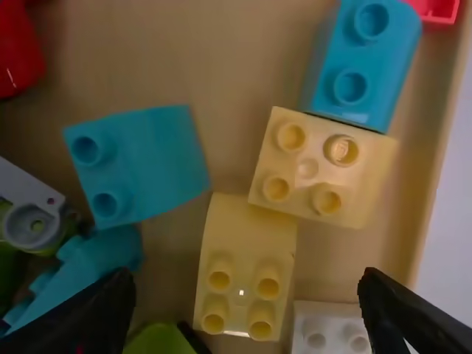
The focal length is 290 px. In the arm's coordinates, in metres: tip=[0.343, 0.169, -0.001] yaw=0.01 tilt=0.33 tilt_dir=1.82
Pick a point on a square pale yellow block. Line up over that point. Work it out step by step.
Square pale yellow block: pixel (313, 166)
Going straight down, the gripper lands at: (245, 276)
Error right in the picture ≈ 0.021 m
Error up in the picture ≈ 0.039 m
Picture right, in the arm's axes = (cos(yaw), sin(yaw)) = (cos(0.01), sin(0.01)) = (1.000, 0.010)
Picture up, in the arm's axes = (-sin(yaw), cos(yaw)) = (-0.010, 1.000)
Move = error right * picture right + error up * picture up = 0.021 * (1.000, 0.010) + 0.039 * (-0.010, 1.000) = (0.021, 0.039) m
New position = tip + move = (0.343, 0.169) + (0.021, 0.039) = (0.364, 0.208) m
Distance to move = sqrt(0.021^2 + 0.039^2) = 0.044 m
Lined up before moving (within 0.02 m)? 0.044 >= 0.02, so no
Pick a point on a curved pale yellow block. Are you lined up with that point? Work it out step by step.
Curved pale yellow block: pixel (247, 266)
Going straight down, the gripper lands at: (245, 276)
Error right in the picture ≈ 0.000 m
Error up in the picture ≈ 0.003 m
Picture right, in the arm's axes = (cos(yaw), sin(yaw)) = (cos(0.01), sin(0.01)) = (1.000, 0.010)
Picture up, in the arm's axes = (-sin(yaw), cos(yaw)) = (-0.010, 1.000)
Move = error right * picture right + error up * picture up = 0.000 * (1.000, 0.010) + 0.003 * (-0.010, 1.000) = (0.000, 0.003) m
New position = tip + move = (0.343, 0.169) + (0.000, 0.003) = (0.343, 0.172) m
Distance to move = sqrt(0.000^2 + 0.003^2) = 0.003 m
Lined up (within 0.02 m)? 0.003 < 0.02, so yes
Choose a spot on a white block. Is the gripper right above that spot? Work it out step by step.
White block: pixel (328, 327)
Going straight down, the gripper lands at: (245, 276)
Error right in the picture ≈ 0.031 m
Error up in the picture ≈ -0.025 m
Picture right, in the arm's axes = (cos(yaw), sin(yaw)) = (cos(0.01), sin(0.01)) = (1.000, 0.010)
Picture up, in the arm's axes = (-sin(yaw), cos(yaw)) = (-0.010, 1.000)
Move = error right * picture right + error up * picture up = 0.031 * (1.000, 0.010) + (-0.025) * (-0.010, 1.000) = (0.031, -0.025) m
New position = tip + move = (0.343, 0.169) + (0.031, -0.025) = (0.374, 0.144) m
Distance to move = sqrt(0.031^2 + (-0.025)^2) = 0.040 m
Lined up (within 0.02 m)? 0.040 >= 0.02, so no
